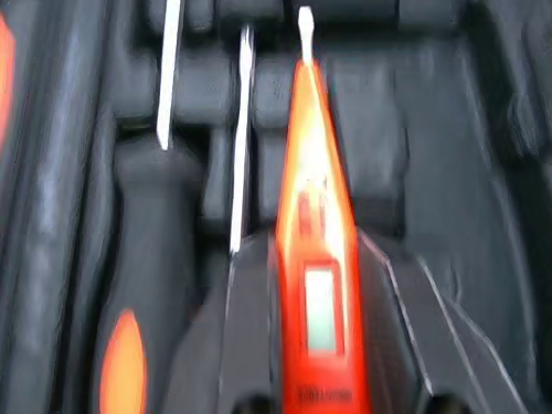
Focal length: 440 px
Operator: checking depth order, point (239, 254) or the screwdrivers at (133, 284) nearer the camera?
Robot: Point (239, 254).
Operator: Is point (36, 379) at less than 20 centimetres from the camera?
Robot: Yes.
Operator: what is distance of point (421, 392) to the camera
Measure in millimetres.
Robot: 56 millimetres.
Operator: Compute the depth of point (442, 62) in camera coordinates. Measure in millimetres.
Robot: 139 millimetres.
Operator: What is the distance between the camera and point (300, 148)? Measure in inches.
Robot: 3.8 inches.
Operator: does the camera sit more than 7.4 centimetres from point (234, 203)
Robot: Yes.
